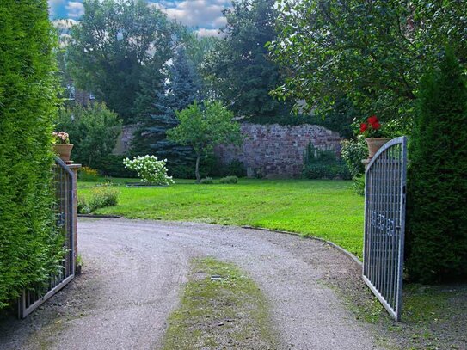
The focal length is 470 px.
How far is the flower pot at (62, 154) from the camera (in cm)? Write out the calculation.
Edges: (53, 146), (73, 146)
Real size: about 22.6 cm
Size in pixels = 73 - 53 = 20 px
Distance from the camera = focal length * real size / size in pixels = 470 * 22.6 / 20 = 531.1 cm
